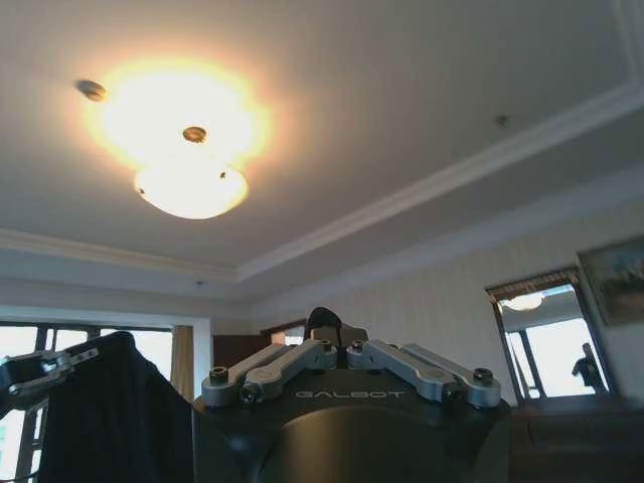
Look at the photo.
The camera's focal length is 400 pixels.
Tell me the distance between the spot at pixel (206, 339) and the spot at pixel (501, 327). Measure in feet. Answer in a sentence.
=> The distance from the spot at pixel (206, 339) to the spot at pixel (501, 327) is 9.8 ft.
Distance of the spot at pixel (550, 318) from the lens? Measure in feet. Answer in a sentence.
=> From the lens, the spot at pixel (550, 318) is about 9.3 ft away.
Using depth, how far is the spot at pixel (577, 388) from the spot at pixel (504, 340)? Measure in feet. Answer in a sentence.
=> distance from the spot at pixel (577, 388) to the spot at pixel (504, 340) is roughly 1.8 ft
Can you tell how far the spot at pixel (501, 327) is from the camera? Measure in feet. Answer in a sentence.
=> Seen from the camera, the spot at pixel (501, 327) lies at a depth of 9.7 ft.
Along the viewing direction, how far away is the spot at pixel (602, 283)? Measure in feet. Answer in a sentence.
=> From where the picture was taken, the spot at pixel (602, 283) is about 8.8 ft away.
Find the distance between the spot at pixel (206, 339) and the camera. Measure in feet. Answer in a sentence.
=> Measured from the camera, the spot at pixel (206, 339) is 14.2 ft away.
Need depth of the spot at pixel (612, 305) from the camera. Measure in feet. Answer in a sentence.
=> Judging by eye, the spot at pixel (612, 305) is 8.7 ft from the camera.
